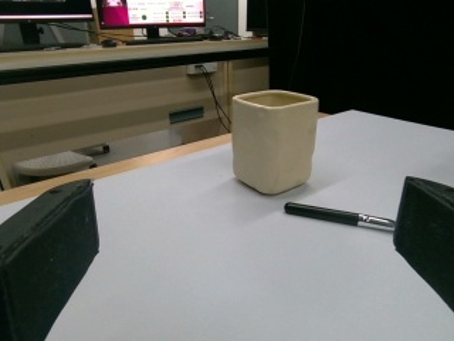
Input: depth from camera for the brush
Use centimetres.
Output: about 31.1 centimetres
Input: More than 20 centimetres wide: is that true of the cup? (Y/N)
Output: N
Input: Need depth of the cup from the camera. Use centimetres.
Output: about 33.1 centimetres
